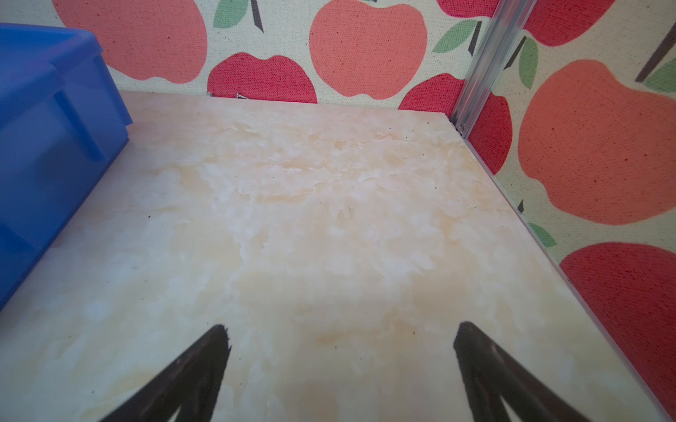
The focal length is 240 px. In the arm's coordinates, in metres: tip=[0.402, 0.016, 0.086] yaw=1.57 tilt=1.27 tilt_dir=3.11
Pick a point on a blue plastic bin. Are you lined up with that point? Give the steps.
Blue plastic bin: at (64, 116)
Going straight down, the gripper lands at: (326, 379)
Error right in the picture ≈ -0.214 m
Error up in the picture ≈ 0.143 m
Picture right, in the arm's axes = (cos(yaw), sin(yaw)) = (cos(1.57), sin(1.57)) = (0.001, 1.000)
Picture up, in the arm's axes = (-sin(yaw), cos(yaw)) = (-1.000, 0.001)
Move = error right · picture right + error up · picture up = -0.214 · (0.001, 1.000) + 0.143 · (-1.000, 0.001) = (-0.143, -0.214) m
New position = tip + move = (0.402, 0.016) + (-0.143, -0.214) = (0.259, -0.198) m
Distance to move = √((-0.143)² + (-0.214)²) = 0.257 m
Lined up (within 0.02 m)? 0.257 ≥ 0.02, so no
